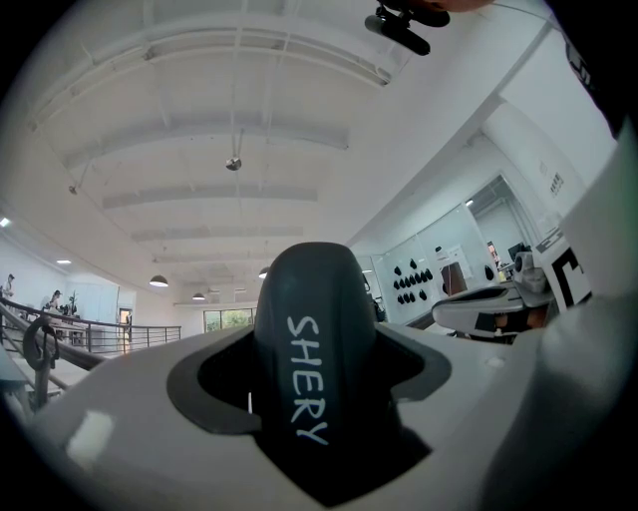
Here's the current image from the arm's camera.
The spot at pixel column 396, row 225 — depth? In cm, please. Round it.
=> 387
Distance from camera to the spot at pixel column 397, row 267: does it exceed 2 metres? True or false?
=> True.
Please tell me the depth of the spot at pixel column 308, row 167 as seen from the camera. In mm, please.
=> 2939
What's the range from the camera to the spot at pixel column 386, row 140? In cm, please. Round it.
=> 157
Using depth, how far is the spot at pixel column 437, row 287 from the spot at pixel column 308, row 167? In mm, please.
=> 3951
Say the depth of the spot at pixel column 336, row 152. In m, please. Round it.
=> 2.49
